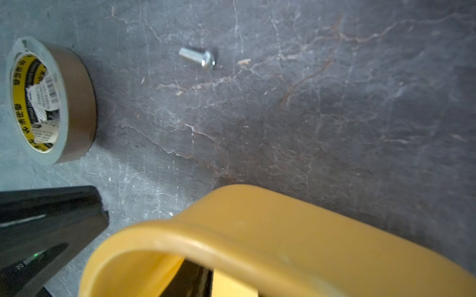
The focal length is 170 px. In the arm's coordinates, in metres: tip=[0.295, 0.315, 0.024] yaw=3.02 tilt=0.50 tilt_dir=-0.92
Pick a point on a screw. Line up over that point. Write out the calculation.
Screw: pixel (204, 58)
Spot straight below the gripper: (243, 225)
Offset right in the image ≈ -0.026 m
Offset up in the image ≈ 0.099 m
Image right, in the arm's axes = (cos(yaw), sin(yaw)) = (cos(3.02), sin(3.02)) = (-0.993, 0.121)
Image up, in the arm's axes = (-sin(yaw), cos(yaw)) = (-0.121, -0.993)
Move = offset right × image right + offset up × image up = -0.026 × (-0.993, 0.121) + 0.099 × (-0.121, -0.993) = (0.014, -0.101) m
New position = tip + move = (0.295, 0.315) + (0.014, -0.101) = (0.309, 0.214) m
Length of the move = √(0.014² + (-0.101)²) = 0.102 m
Lined up to begin with (within 0.02 m)? 0.102 ≥ 0.02, so no
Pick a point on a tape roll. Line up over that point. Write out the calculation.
Tape roll: pixel (70, 149)
Spot straight below the gripper: (243, 225)
Offset right in the image ≈ -0.151 m
Offset up in the image ≈ 0.040 m
Image right, in the arm's axes = (cos(yaw), sin(yaw)) = (cos(3.02), sin(3.02)) = (-0.993, 0.121)
Image up, in the arm's axes = (-sin(yaw), cos(yaw)) = (-0.121, -0.993)
Move = offset right × image right + offset up × image up = -0.151 × (-0.993, 0.121) + 0.040 × (-0.121, -0.993) = (0.145, -0.058) m
New position = tip + move = (0.295, 0.315) + (0.145, -0.058) = (0.440, 0.257) m
Length of the move = √(0.145² + (-0.058)²) = 0.156 m
Lined up to begin with (within 0.02 m)? 0.156 ≥ 0.02, so no
